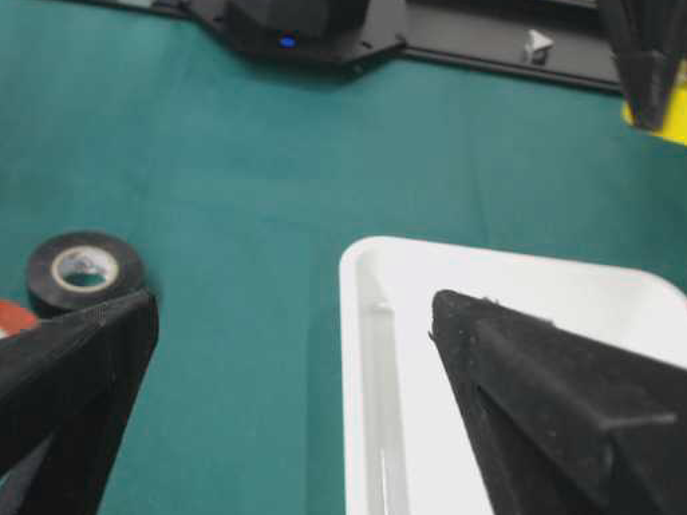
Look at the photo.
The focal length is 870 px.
Operator: the camera and pixel (410,487) less than 30cm apart? Reply YES or NO.
Robot: NO.
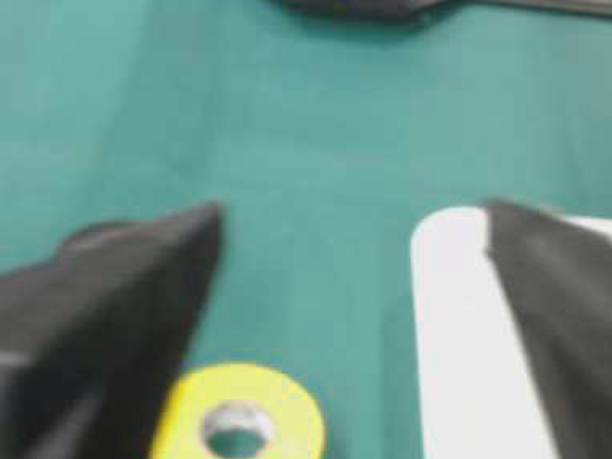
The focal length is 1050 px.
Operator: the camera and pixel (599,387) less than 20cm apart? Reply YES or NO.
Robot: YES.
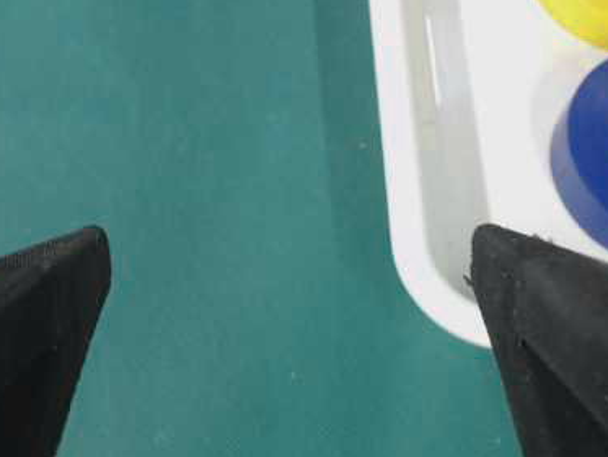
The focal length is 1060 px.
Operator: the camera and pixel (497,18) less than 20cm apart? Reply YES or NO.
Robot: NO.
